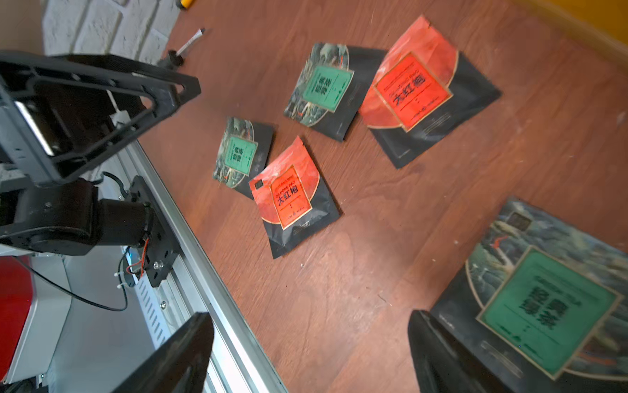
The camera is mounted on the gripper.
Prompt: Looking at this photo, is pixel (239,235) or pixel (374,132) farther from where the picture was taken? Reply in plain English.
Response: Pixel (239,235) sits farther back.

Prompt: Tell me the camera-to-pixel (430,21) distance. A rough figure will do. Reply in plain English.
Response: The depth is 7 in.

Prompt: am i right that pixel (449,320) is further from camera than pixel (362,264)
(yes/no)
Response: no

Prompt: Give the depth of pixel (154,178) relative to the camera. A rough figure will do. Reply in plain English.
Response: Estimated at 15 in.

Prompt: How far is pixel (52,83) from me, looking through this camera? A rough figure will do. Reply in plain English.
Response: 5 in or so.

